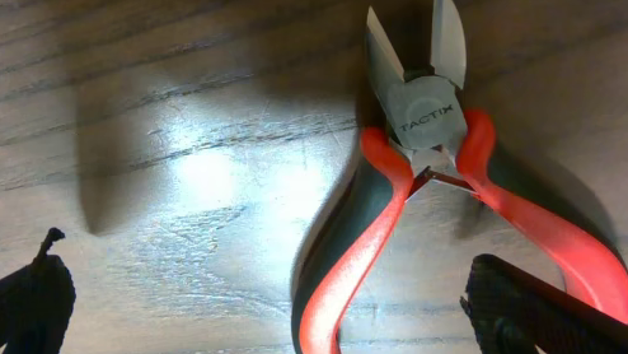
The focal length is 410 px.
If the wrist camera were remounted upside down, on which side of the gripper would the red-and-black tool handle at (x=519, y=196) show up in its photos, right or left? left
Moving sideways at a steady speed, the red-and-black tool handle would exit the picture slowest by heading which way, left or right? left
